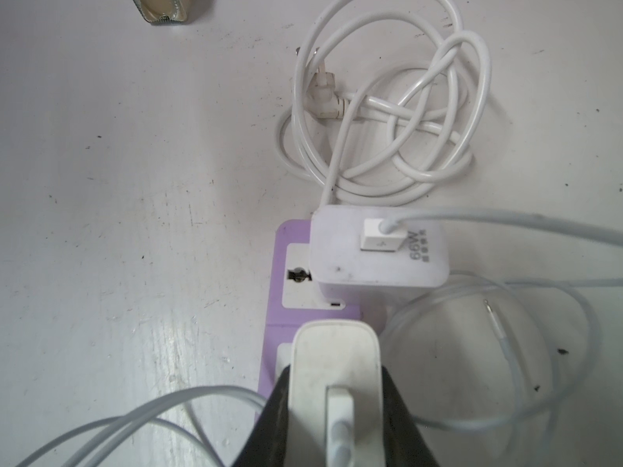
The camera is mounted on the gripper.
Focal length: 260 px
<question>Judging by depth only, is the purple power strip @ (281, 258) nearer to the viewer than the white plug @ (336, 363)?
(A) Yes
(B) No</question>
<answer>B</answer>
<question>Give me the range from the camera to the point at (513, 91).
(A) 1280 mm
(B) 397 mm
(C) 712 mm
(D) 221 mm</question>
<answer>D</answer>
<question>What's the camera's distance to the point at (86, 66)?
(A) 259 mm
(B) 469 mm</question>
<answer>A</answer>
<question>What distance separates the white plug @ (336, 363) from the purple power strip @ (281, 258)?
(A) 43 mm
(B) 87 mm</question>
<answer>B</answer>
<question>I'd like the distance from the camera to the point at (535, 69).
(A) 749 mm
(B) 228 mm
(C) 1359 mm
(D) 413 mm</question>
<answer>B</answer>
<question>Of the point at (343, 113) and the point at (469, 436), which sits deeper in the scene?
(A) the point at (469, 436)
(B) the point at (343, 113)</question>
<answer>B</answer>
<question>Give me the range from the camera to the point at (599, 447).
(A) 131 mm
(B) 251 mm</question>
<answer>A</answer>
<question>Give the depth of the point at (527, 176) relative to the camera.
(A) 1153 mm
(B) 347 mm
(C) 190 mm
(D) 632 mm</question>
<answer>C</answer>
